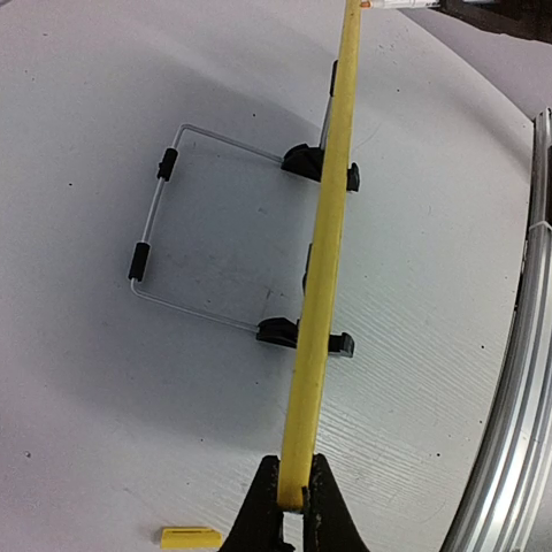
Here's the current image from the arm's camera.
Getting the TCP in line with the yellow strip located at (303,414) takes 0.0 inches to the right and 1.3 inches up.
